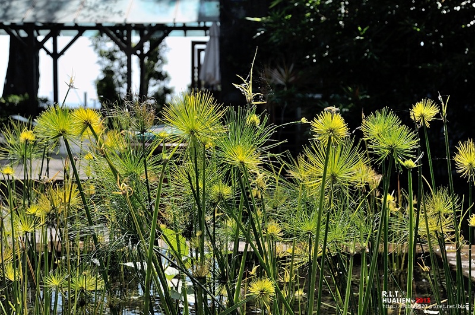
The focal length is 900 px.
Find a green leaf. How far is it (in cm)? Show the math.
Position in the image: (176, 242)
Edge pixels: (163, 229), (187, 255)
Apparent span = sqrt((187 - 163)**2 + (255 - 229)**2) = 35 px
True span ~ 11.2 cm
Distance from the camera = focal length * true span / apparent span = 900 * 11.2 / 35 = 288.0 cm
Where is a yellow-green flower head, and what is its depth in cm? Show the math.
Position in the image: (195, 117)
Edge pixels: (164, 110), (224, 127)
Apparent span = sqrt((224 - 164)**2 + (127 - 110)**2) = 62 px
True span ~ 15.6 cm
Distance from the camera = focal length * true span / apparent span = 900 * 15.6 / 62 = 226.5 cm
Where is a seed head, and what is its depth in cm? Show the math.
Position in the image: (329, 127)
Edge pixels: (310, 124), (347, 130)
Apparent span = sqrt((347 - 310)**2 + (130 - 124)**2) = 37 px
True span ~ 8.8 cm
Distance from the camera = focal length * true span / apparent span = 900 * 8.8 / 37 = 214.1 cm
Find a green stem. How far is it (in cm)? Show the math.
Position in the image: (88, 215)
Edge pixels: (65, 137), (115, 312)
Apparent span = sqrt((115 - 65)**2 + (312 - 137)**2) = 182 px
True span ~ 49.2 cm
Distance from the camera = focal length * true span / apparent span = 900 * 49.2 / 182 = 243.3 cm
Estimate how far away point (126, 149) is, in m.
2.50
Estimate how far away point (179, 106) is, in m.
2.22
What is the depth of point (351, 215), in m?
2.57
